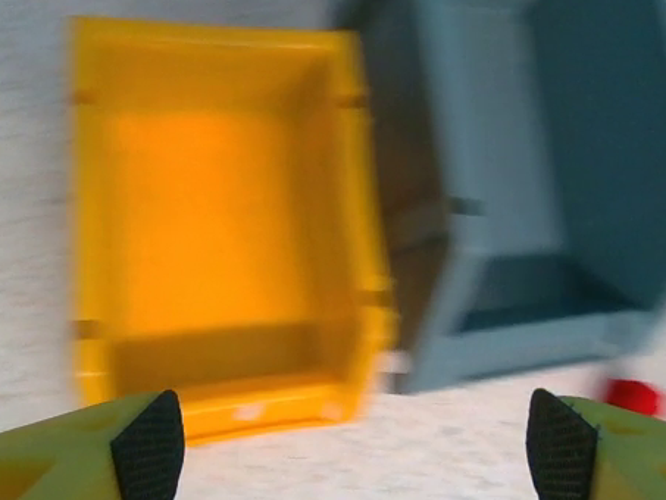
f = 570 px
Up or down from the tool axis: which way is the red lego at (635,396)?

down

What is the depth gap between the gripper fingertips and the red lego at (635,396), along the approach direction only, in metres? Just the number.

0.187

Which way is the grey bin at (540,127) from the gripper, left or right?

right

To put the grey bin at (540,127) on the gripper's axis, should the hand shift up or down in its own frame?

down

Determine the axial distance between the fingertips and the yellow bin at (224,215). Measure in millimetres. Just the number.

201

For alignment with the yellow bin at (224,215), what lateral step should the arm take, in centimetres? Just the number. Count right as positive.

-7.1

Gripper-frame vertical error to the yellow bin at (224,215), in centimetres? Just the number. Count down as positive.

6.6

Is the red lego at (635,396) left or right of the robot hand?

right

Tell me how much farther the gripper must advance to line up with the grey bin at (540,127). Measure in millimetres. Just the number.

300

